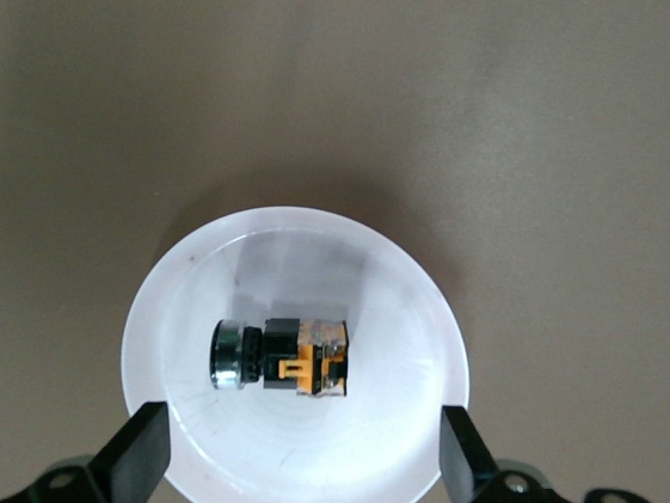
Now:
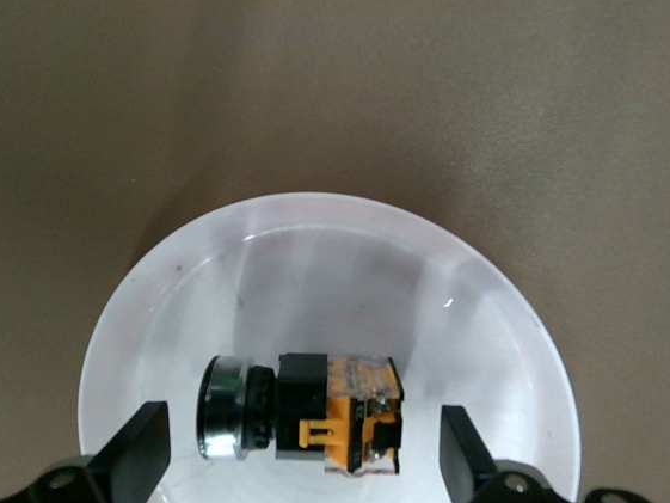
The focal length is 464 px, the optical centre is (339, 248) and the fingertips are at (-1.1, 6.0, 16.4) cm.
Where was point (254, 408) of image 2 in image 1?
[249, 353]
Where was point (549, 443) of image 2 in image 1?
[453, 379]
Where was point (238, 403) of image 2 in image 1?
[237, 351]
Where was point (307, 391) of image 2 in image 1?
[284, 342]
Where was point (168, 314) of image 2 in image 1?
[185, 291]
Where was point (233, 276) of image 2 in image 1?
[231, 263]
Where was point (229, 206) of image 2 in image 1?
[227, 216]
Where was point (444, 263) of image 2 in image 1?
[381, 255]
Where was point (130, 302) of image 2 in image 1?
[157, 284]
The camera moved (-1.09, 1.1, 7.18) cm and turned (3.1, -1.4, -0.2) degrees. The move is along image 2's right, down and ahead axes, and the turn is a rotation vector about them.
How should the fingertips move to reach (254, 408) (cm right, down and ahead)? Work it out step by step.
Same point in image 1: (249, 353)
Lens distortion: small
With the camera's turn undone = (249, 353) rotated by (-3.1, 1.4, 0.2) degrees = (259, 379)
Parallax in y = 379 − 408 = -29 px
Pixels from centre = 379 − 248 = 131 px
Depth = (focal length × move down − pixels from centre × move ahead) ÷ parallax = (464 × 1.1 − 131 × 7.18) ÷ (-29) = (510.4 − 940.58) ÷ (-29) = -430.18 ÷ (-29) = 14.8 cm
Right of the camera = (x − centre x) × depth ÷ focal length = (254 − 339) × 14.8 ÷ 464 = -2.7 cm
Down from the camera = (y − centre y) × depth ÷ focal length = (408 − 248) × 14.8 ÷ 464 = 5.1 cm
Offset = (right, down, depth) − fingertips = (-2.7, 5.1, 14.8) − (-1.1, 6.0, 16.4) = (-1.6, -0.9, -1.6) cm
Would closing now pinch that exact spot? yes
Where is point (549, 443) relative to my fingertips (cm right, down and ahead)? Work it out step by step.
Same point in image 1: (453, 379)
Lens distortion: small
With the camera's turn undone = (453, 379) rotated by (-3.1, 1.4, 0.2) degrees = (467, 408)
Parallax in x = 467 − 549 = -82 px
Pixels from centre = 467 − 339 = 128 px
Depth = (focal length × move right − pixels from centre × move ahead) ÷ parallax = (464 × (-1.09) − 128 × 7.18) ÷ (-82) = (-505.76 − 919.04) ÷ (-82) = -1424.8 ÷ (-82) = 17.4 cm
Right of the camera = (x − centre x) × depth ÷ focal length = (549 − 339) × 17.4 ÷ 464 = 7.9 cm
Down from the camera = (y − centre y) × depth ÷ focal length = (443 − 248) × 17.4 ÷ 464 = 7.3 cm
Offset = (right, down, depth) − fingertips = (7.9, 7.3, 17.4) − (-1.1, 6.0, 16.4) = (9.0, 1.3, 1.0) cm
Would closing now pinch that exact spot? no
